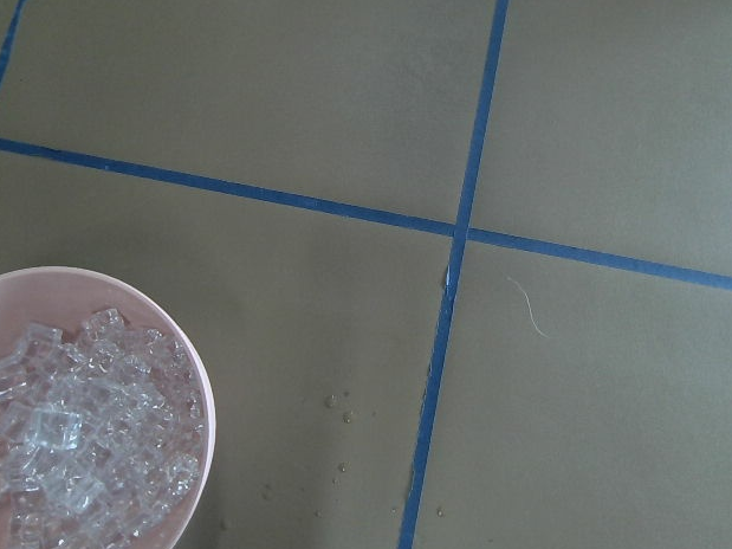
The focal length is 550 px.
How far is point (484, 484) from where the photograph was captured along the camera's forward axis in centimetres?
40.3

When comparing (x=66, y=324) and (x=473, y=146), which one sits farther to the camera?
(x=473, y=146)

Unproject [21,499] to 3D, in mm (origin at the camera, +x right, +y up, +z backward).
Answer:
(-229, -150, -365)

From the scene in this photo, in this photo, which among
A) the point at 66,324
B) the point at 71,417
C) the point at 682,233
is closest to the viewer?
the point at 71,417

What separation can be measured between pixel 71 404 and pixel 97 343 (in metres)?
0.043

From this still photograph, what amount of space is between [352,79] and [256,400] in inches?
10.59

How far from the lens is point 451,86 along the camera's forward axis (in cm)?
45.0

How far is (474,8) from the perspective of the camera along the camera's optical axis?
46.0 cm

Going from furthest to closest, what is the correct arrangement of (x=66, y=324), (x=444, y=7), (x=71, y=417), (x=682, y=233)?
(x=444, y=7)
(x=682, y=233)
(x=66, y=324)
(x=71, y=417)

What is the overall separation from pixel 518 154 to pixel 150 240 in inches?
11.88

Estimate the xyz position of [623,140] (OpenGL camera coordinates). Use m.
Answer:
(0.209, 0.109, -0.441)

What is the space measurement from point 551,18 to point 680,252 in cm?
22.1

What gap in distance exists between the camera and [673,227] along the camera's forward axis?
0.430 metres

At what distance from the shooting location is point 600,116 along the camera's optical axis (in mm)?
444

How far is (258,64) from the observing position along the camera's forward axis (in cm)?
45.5

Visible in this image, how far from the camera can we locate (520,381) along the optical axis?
41.4 centimetres

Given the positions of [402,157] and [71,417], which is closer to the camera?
[71,417]

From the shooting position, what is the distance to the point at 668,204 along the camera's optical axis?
433mm

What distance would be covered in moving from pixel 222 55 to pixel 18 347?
27.4 centimetres

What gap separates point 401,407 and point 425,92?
0.832 feet

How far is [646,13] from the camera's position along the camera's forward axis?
458 mm

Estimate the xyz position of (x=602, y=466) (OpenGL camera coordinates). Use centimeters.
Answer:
(17.5, -14.2, -40.4)
